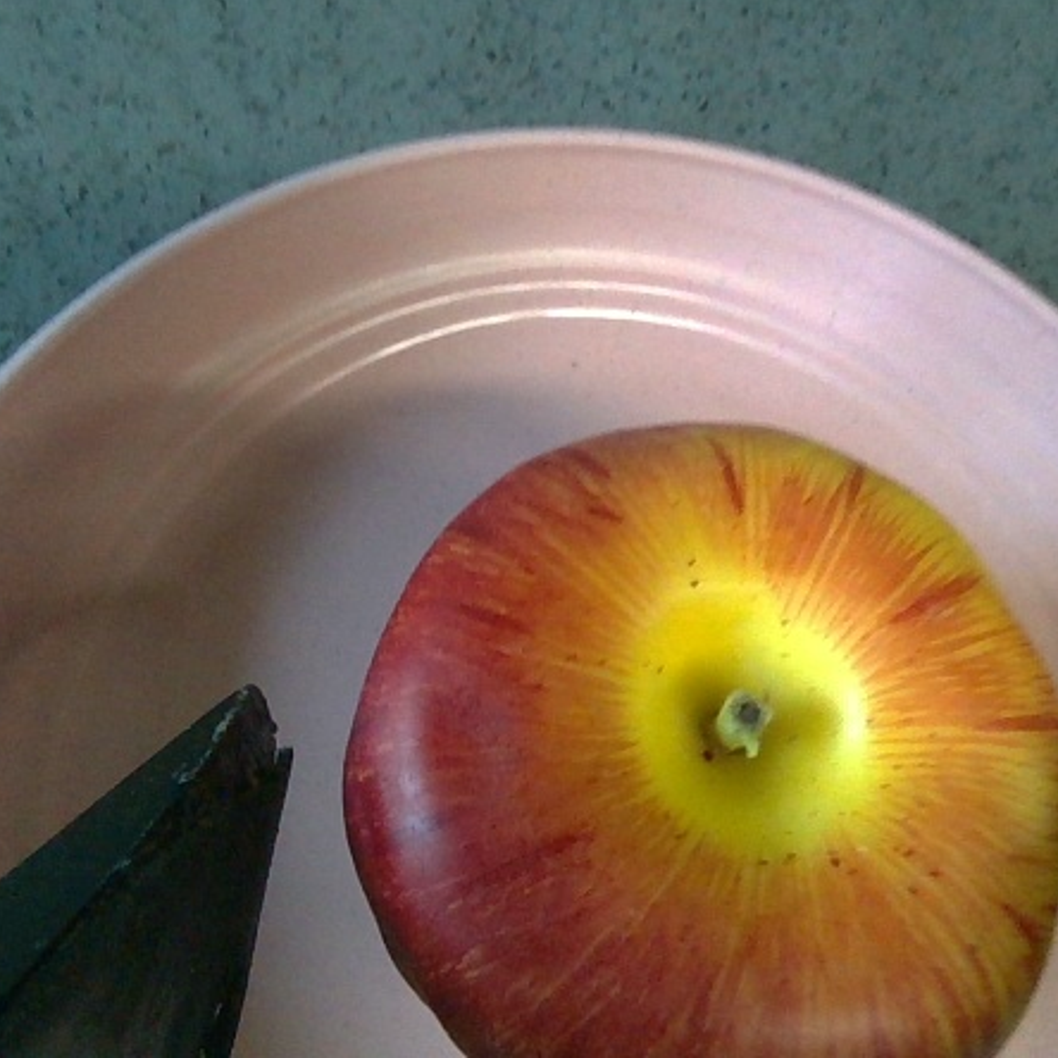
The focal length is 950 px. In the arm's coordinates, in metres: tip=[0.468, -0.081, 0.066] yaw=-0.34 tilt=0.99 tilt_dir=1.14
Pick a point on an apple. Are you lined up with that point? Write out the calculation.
Apple: at (706, 747)
Going straight down, the gripper lands at: (654, 699)
Gap right in the image ≈ -0.001 m
Gap up in the image ≈ -0.009 m
Image right, in the arm's axes = (cos(yaw), sin(yaw)) = (cos(-0.34), sin(-0.34)) = (0.943, -0.333)
Image up, in the arm's axes = (-sin(yaw), cos(yaw)) = (0.333, 0.943)
Move = gap right × image right + gap up × image up = -0.001 × (0.943, -0.333) + (-0.009) × (0.333, 0.943) = (-0.004, -0.008) m
Target = tip + move = (0.468, -0.081) + (-0.004, -0.008) = (0.464, -0.089) m
Length of the move = √((-0.004)² + (-0.008)²) = 0.009 m
Lined up (within 0.02 m)? 0.009 < 0.02, so yes
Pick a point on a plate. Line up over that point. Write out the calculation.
Plate: at (167, 439)
Going straight down, the gripper lands at: (654, 699)
Gap right in the image ≈ -0.063 m
Gap up in the image ≈ 0.041 m
Image right, in the arm's axes = (cos(yaw), sin(yaw)) = (cos(-0.34), sin(-0.34)) = (0.943, -0.333)
Image up, in the arm's axes = (-sin(yaw), cos(yaw)) = (0.333, 0.943)
Move = gap right × image right + gap up × image up = -0.063 × (0.943, -0.333) + 0.041 × (0.333, 0.943) = (-0.046, 0.060) m
Target = tip + move = (0.468, -0.081) + (-0.046, 0.060) = (0.422, -0.021) m
Length of the move = √((-0.046)² + 0.060²) = 0.076 m
Already lined up (within 0.02 m)? 0.076 ≥ 0.02, so no
